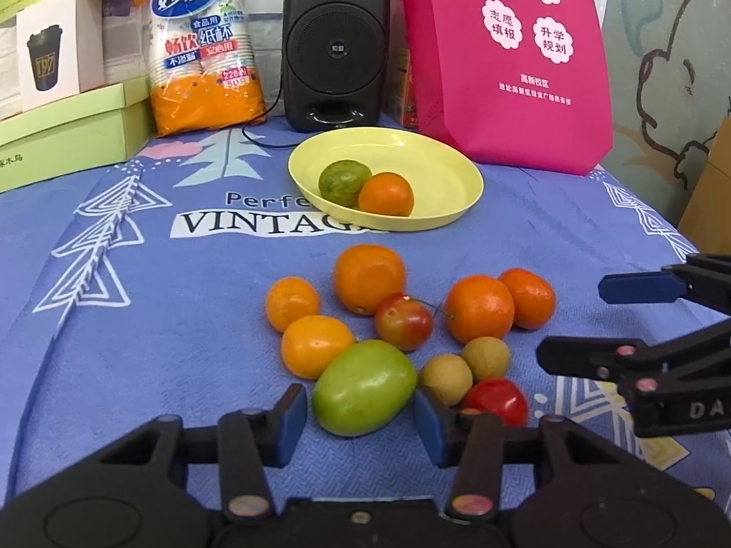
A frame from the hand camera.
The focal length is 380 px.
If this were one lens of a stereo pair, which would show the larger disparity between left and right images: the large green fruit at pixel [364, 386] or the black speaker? The large green fruit
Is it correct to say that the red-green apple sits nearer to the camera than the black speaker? Yes
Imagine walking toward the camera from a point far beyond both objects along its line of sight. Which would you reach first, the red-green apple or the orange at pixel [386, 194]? The orange
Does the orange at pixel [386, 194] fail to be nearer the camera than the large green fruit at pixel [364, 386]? Yes
